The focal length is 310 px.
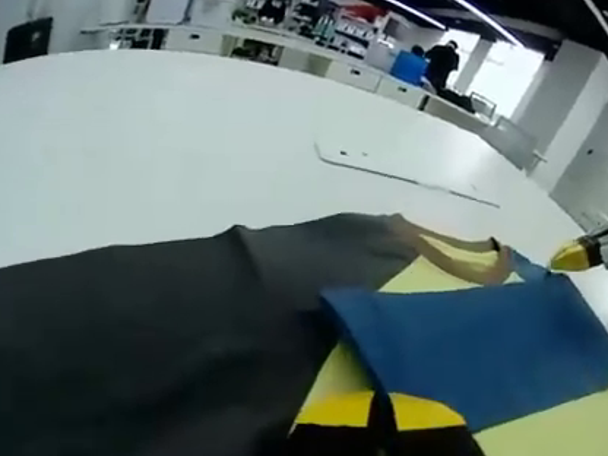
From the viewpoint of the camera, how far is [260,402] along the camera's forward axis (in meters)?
0.112

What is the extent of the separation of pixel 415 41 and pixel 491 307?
274.24 inches

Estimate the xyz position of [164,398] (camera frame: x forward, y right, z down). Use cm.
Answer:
(10.3, -6.2, 6.5)

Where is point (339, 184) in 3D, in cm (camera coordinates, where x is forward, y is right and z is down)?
(30.3, 3.5, -4.3)

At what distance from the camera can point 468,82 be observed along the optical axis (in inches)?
194.14

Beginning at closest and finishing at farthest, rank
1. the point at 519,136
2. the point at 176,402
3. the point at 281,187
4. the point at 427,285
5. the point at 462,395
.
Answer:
the point at 176,402 → the point at 462,395 → the point at 427,285 → the point at 281,187 → the point at 519,136

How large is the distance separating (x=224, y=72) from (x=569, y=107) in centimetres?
414.5

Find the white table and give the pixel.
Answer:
(116,155)

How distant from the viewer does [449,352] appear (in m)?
0.149

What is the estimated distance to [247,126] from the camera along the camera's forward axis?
0.369 metres

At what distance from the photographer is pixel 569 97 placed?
258.8cm

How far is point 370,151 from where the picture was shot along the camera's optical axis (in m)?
0.413

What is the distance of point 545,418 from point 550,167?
439.9 cm

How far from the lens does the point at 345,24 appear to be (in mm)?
4905

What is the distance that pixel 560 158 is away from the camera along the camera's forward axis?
3024mm

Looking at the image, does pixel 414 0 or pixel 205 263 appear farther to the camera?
pixel 414 0

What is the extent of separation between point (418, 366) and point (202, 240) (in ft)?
0.472

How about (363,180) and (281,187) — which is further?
(363,180)
